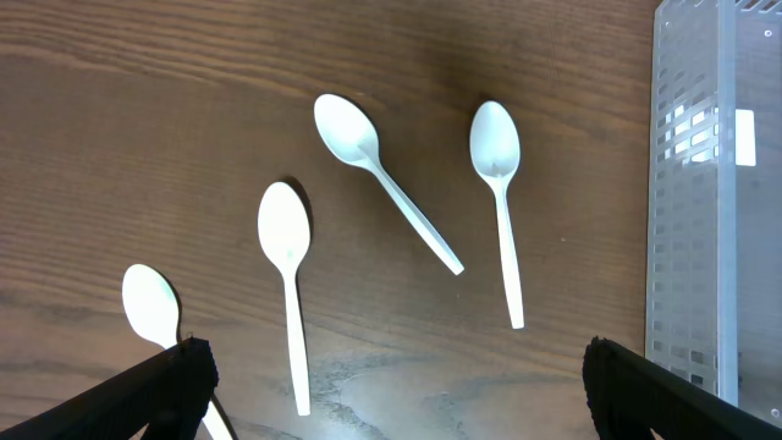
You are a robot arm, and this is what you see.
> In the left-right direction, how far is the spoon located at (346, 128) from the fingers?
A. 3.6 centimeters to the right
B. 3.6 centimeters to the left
B.
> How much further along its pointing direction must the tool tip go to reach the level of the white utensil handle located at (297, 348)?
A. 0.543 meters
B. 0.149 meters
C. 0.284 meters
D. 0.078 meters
B.
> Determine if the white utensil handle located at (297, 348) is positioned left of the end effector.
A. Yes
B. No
A.
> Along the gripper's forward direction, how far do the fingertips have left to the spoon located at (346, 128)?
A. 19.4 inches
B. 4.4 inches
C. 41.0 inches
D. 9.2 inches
D.
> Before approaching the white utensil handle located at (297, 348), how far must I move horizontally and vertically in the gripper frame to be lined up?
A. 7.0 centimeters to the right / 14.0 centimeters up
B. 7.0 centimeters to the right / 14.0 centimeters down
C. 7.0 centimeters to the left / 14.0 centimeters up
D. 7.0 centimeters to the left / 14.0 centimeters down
D.
